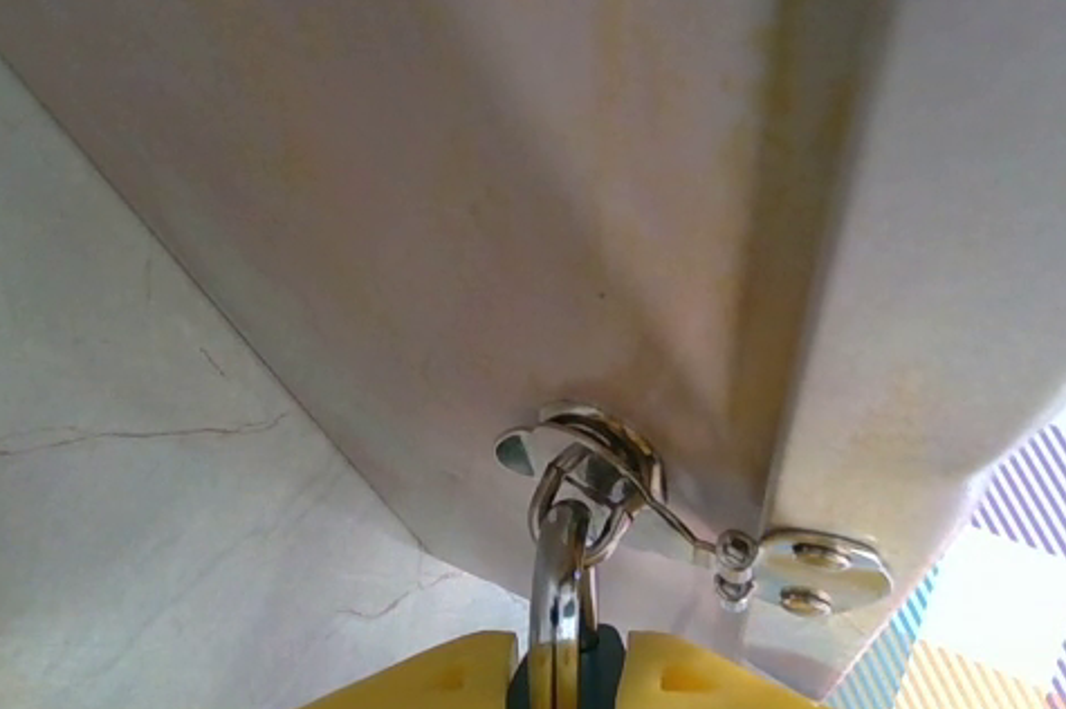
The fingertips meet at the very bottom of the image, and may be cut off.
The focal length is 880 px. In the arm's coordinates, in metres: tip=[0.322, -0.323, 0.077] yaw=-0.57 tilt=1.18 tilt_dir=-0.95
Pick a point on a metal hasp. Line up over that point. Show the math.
Metal hasp: at (584, 454)
Where the gripper would land: (146, 504)
Gap right in the image ≈ 0.012 m
Gap up in the image ≈ 0.023 m
Image right, in the arm's axes = (cos(yaw), sin(yaw)) = (cos(-0.57), sin(-0.57)) = (0.842, -0.540)
Image up, in the arm's axes = (-sin(yaw), cos(yaw)) = (0.540, 0.842)
Move = gap right × image right + gap up × image up = 0.012 × (0.842, -0.540) + 0.023 × (0.540, 0.842) = (0.023, 0.013) m
Goal = tip + move = (0.322, -0.323) + (0.023, 0.013) = (0.345, -0.310) m
Length of the move = √(0.023² + 0.013²) = 0.026 m
Already lined up (within 0.02 m)? 0.026 ≥ 0.02, so no
